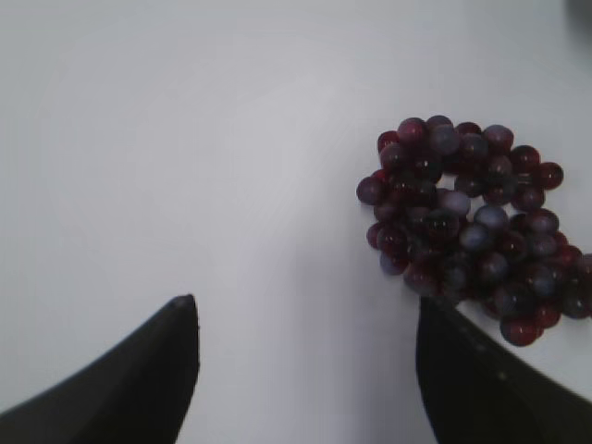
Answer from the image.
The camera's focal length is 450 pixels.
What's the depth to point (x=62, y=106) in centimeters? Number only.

34.4

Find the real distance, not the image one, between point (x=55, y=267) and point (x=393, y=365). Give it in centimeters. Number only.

25.5

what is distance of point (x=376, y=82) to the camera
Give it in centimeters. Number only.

31.8

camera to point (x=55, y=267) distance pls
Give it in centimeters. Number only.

34.1

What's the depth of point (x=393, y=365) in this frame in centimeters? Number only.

30.9

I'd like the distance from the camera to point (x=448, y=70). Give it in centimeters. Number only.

31.3

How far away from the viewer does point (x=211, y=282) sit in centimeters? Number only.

32.7

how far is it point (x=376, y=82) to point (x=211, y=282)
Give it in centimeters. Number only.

18.4

